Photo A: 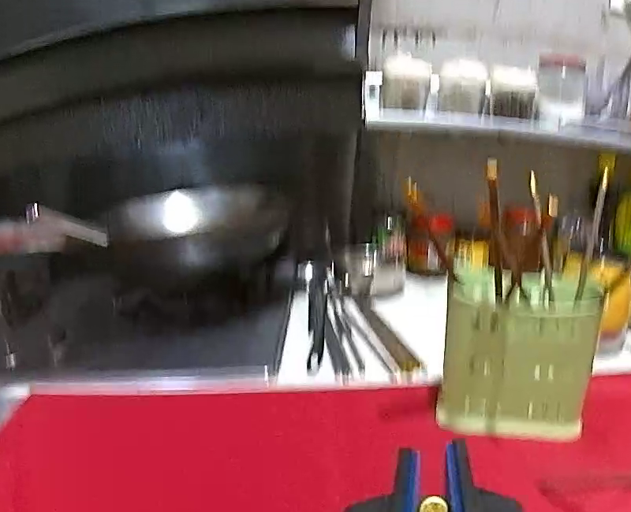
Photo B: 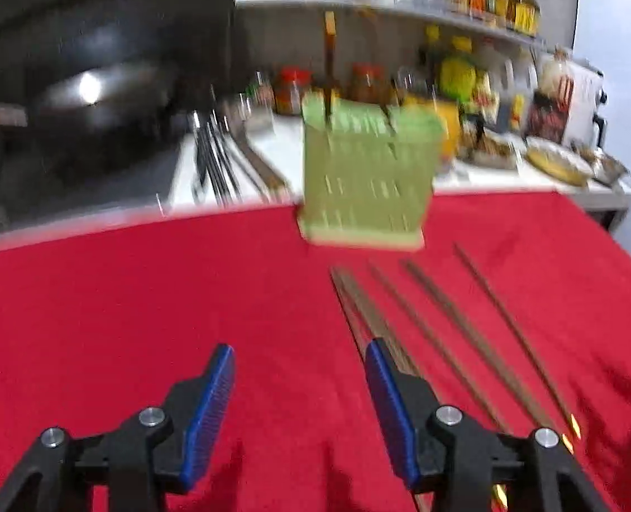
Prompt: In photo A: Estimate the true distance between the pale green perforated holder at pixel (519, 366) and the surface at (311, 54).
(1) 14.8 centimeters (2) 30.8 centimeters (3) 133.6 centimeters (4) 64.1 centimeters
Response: 4

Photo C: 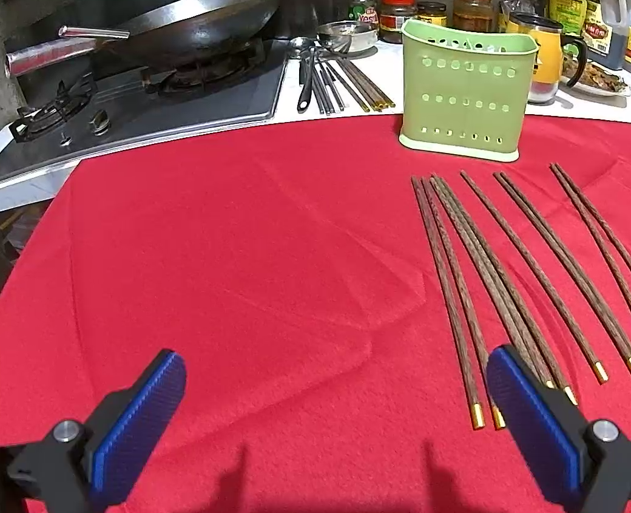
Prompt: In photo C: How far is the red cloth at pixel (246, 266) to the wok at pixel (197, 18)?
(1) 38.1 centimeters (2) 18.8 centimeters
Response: 1

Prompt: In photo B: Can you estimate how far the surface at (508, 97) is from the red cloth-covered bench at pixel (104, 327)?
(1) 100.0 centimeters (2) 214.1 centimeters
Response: 1

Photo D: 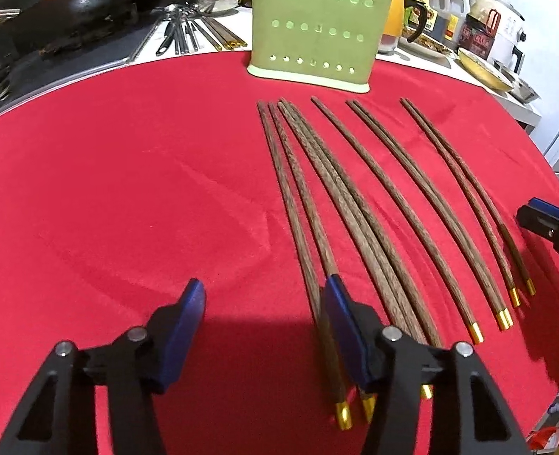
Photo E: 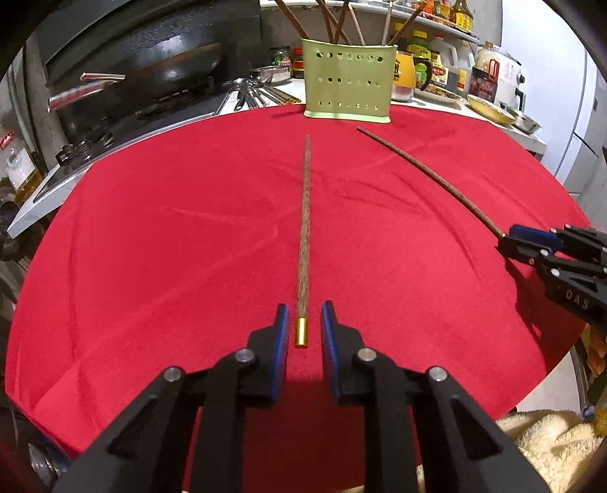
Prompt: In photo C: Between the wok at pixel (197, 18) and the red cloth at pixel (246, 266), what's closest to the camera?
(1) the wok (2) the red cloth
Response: 2

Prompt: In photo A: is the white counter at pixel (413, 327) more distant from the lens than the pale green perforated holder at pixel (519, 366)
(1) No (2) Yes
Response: 2

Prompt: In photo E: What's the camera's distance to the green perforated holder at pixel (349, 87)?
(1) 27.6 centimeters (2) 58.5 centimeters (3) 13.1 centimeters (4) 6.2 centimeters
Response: 1

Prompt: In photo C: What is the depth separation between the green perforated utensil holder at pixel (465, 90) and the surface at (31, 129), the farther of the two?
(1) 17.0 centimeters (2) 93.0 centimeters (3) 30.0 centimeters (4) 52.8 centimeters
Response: 3

